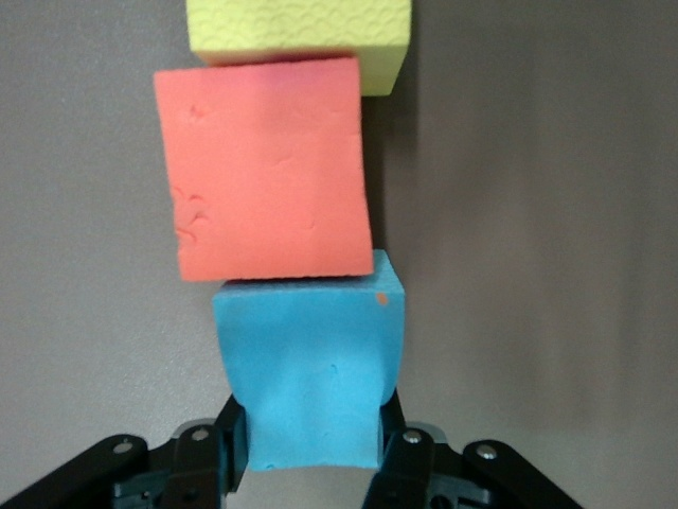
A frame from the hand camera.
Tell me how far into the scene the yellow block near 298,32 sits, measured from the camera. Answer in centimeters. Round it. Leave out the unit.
11
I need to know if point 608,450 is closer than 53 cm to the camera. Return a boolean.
True
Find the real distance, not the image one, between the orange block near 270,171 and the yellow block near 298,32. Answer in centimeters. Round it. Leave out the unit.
4
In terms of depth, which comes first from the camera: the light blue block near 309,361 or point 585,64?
light blue block near 309,361
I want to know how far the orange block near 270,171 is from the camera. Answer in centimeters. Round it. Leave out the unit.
12
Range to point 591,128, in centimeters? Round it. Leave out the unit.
20
